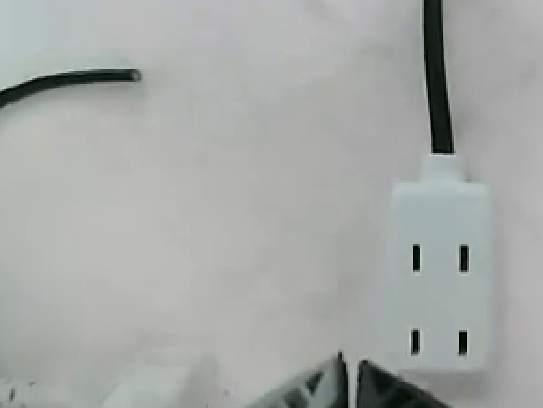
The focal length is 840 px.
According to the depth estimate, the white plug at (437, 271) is 21.2 cm from the camera.
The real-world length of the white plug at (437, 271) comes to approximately 5.8 cm.
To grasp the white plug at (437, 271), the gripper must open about 2.7 cm.
